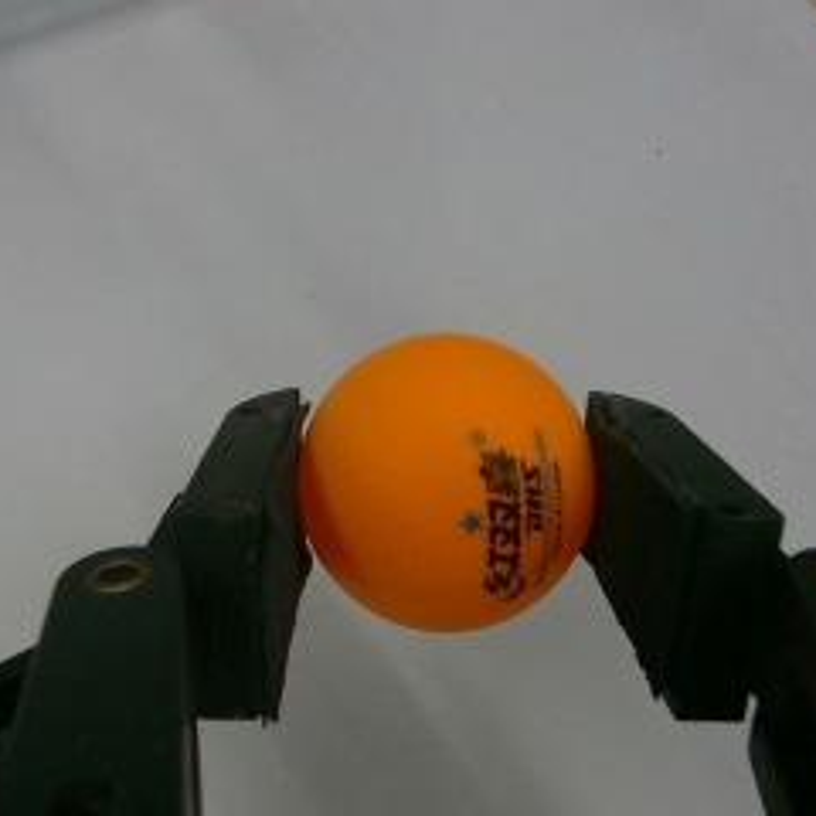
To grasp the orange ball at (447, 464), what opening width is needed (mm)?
35 mm.
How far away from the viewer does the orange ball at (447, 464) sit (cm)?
7.7 cm.
